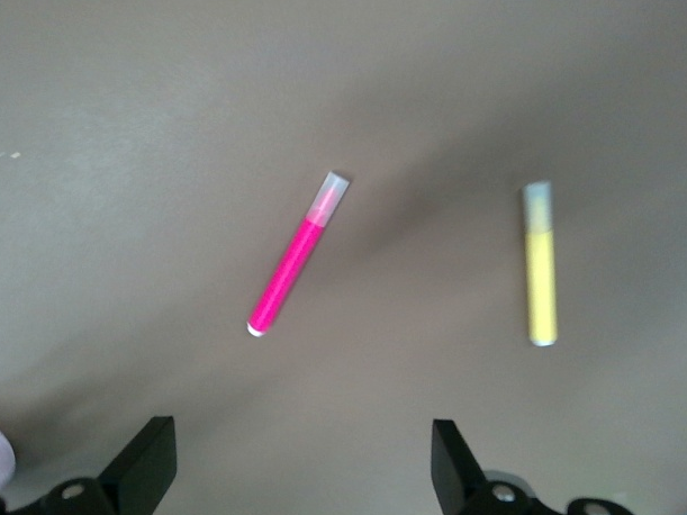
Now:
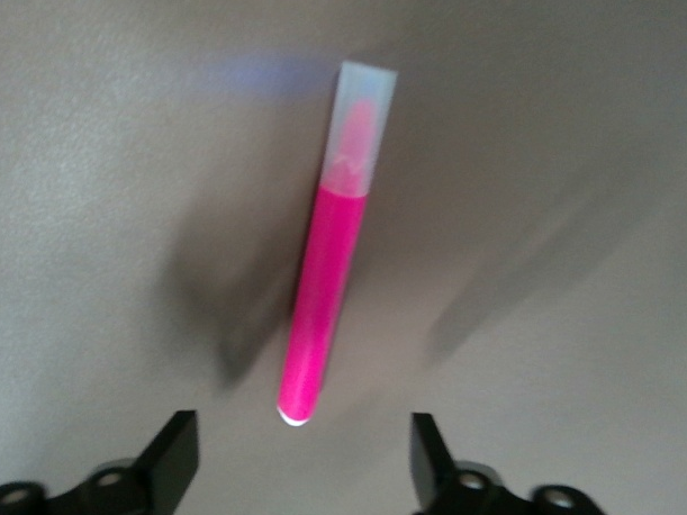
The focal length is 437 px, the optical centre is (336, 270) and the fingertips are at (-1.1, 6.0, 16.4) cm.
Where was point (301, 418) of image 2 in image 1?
[263, 330]
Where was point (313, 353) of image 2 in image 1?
[279, 291]
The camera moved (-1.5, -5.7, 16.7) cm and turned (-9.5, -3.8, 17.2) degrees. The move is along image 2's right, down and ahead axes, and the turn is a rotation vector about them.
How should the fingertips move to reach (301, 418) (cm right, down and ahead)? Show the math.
Same point in image 1: (263, 330)
Lens distortion: small
Corrected for the turn = (263, 330) rotated by (9.5, 3.8, -17.2) degrees = (303, 272)
Parallax in y = 272 − 418 = -146 px
Pixels from centre = 272 − 270 = 2 px
Depth = (focal length × move down − pixels from centre × move ahead) ÷ parallax = (437 × (-5.7) − 2 × 16.7) ÷ (-146) = (-2490.9 − 33.4) ÷ (-146) = -2524.3 ÷ (-146) = 17.3 cm
Right of the camera = (x − centre x) × depth ÷ focal length = (301 − 336) × 17.3 ÷ 437 = -1.4 cm
Down from the camera = (y − centre y) × depth ÷ focal length = (418 − 270) × 17.3 ÷ 437 = 5.9 cm
From the fingertips = (right, down, depth) − fingertips = (-1.4, 5.9, 17.3) − (-1.1, 6.0, 16.4) = (-0.3, -0.1, 0.9) cm
Between the fingers? maybe
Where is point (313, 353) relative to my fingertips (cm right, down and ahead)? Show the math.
Same point in image 1: (279, 291)
Lens distortion: small
Corrected for the turn = (279, 291) rotated by (9.5, 3.8, -17.2) degrees = (306, 231)
Parallax in y = 231 − 353 = -122 px
Pixels from centre = 231 − 270 = -39 px
Depth = (focal length × move down − pixels from centre × move ahead) ÷ parallax = (437 × (-5.7) − (-39) × 16.7) ÷ (-122) = (-2490.9 − (-651.3)) ÷ (-122) = -1839.6 ÷ (-122) = 15.1 cm
Right of the camera = (x − centre x) × depth ÷ focal length = (313 − 336) × 15.1 ÷ 437 = -0.8 cm
Down from the camera = (y − centre y) × depth ÷ focal length = (353 − 270) × 15.1 ÷ 437 = 2.9 cm
From the fingertips = (right, down, depth) − fingertips = (-0.8, 2.9, 15.1) − (-1.1, 6.0, 16.4) = (0.3, -3.1, -1.3) cm
Between the fingers? no
